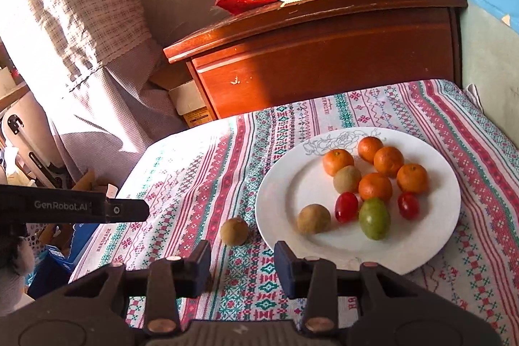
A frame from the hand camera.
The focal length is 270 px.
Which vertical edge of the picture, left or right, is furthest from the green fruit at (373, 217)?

left

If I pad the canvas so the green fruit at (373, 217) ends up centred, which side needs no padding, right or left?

left

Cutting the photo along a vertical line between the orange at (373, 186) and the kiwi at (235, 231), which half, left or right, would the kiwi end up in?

left

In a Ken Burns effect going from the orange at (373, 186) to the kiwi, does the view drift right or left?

left

